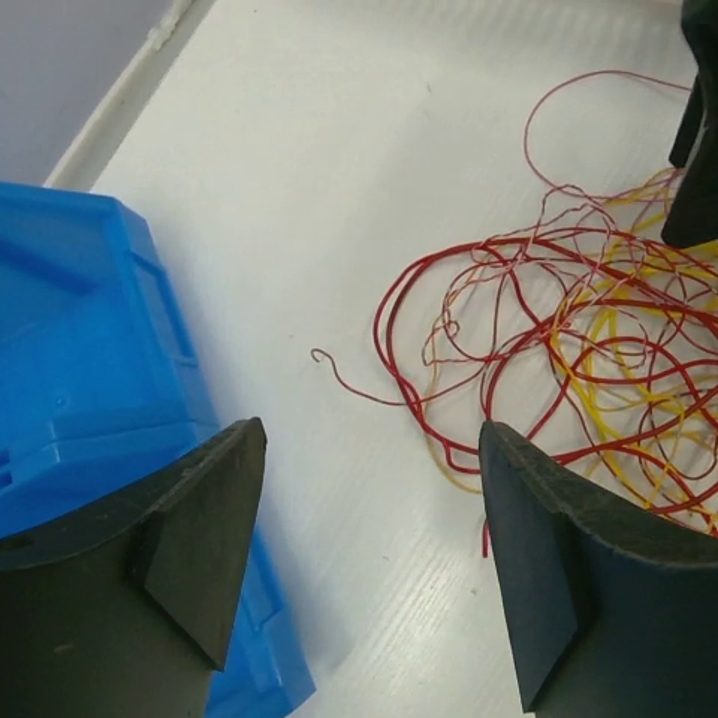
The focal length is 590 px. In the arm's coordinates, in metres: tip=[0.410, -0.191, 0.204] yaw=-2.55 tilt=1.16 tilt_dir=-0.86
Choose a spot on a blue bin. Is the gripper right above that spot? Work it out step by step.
Blue bin: at (57, 388)
Where the gripper would land: (471, 477)
Error right in the image ≈ -0.276 m
Error up in the image ≈ 0.066 m
Image right, in the arm's axes = (cos(yaw), sin(yaw)) = (cos(-2.55), sin(-2.55)) = (-0.830, -0.558)
Image up, in the arm's axes = (-sin(yaw), cos(yaw)) = (0.558, -0.830)
Move = error right × image right + error up × image up = -0.276 × (-0.830, -0.558) + 0.066 × (0.558, -0.830) = (0.266, 0.099) m
Target = tip + move = (0.410, -0.191) + (0.266, 0.099) = (0.676, -0.092) m
Distance to move = √(0.266² + 0.099²) = 0.284 m
Lined up (within 0.02 m)? 0.284 ≥ 0.02, so no
